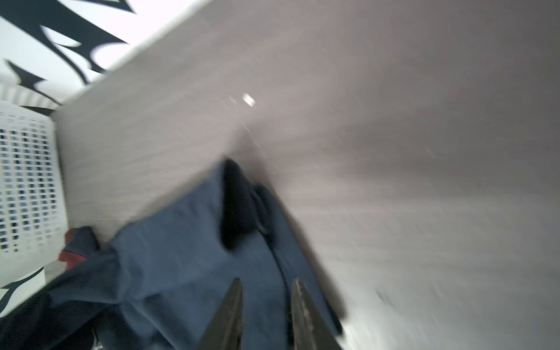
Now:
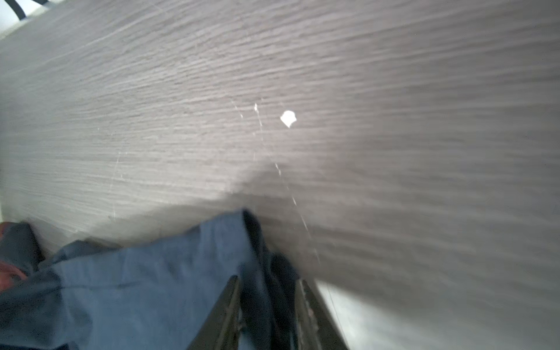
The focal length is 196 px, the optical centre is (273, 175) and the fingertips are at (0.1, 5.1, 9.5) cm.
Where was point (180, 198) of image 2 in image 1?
[197, 167]
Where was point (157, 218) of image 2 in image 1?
[184, 186]
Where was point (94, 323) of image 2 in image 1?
[145, 274]
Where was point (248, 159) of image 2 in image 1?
[233, 130]
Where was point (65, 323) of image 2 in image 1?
[125, 279]
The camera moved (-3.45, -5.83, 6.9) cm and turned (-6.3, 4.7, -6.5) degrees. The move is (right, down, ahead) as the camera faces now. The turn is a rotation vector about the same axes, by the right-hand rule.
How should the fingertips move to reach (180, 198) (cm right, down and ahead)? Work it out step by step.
In image 1: (197, 167)
Lens distortion: small
Corrected for the turn = (197, 167) rotated by (6.3, -4.7, 6.5) degrees = (179, 135)
Disparity in y = 135 - 198 = -63 px
Pixels from centre = 135 - 175 = -40 px
Depth = (focal length × move down - pixels from centre × move ahead) / disparity = (196 × (-5.83) - (-40) × 6.9) / (-63) = (-1142.68 - (-276)) / (-63) = -866.68 / (-63) = 13.8 cm
Right of the camera = (x - centre x) × depth / focal length = (180 - 273) × 13.8 / 196 = -6.5 cm
Down from the camera = (y - centre y) × depth / focal length = (198 - 175) × 13.8 / 196 = 1.6 cm
Offset = (right, down, depth) - fingertips = (-6.5, 1.6, 13.8) - (0.1, 5.1, 9.5) = (-6.6, -3.5, 4.3) cm
Between the fingers? no
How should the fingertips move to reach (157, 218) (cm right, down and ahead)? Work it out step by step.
In image 1: (184, 186)
Lens distortion: small
Corrected for the turn = (184, 186) rotated by (6.3, -4.7, 6.5) degrees = (164, 153)
Disparity in y = 153 - 218 = -65 px
Pixels from centre = 153 - 175 = -22 px
Depth = (focal length × move down - pixels from centre × move ahead) / disparity = (196 × (-5.83) - (-22) × 6.9) / (-65) = (-1142.68 - (-151.8)) / (-65) = -990.88 / (-65) = 15.2 cm
Right of the camera ≈ -9.0 cm
Down from the camera ≈ 3.1 cm
Offset = (right, down, depth) - fingertips = (-9.0, 3.1, 15.2) - (0.1, 5.1, 9.5) = (-9.1, -2.0, 5.7) cm
Between the fingers? no
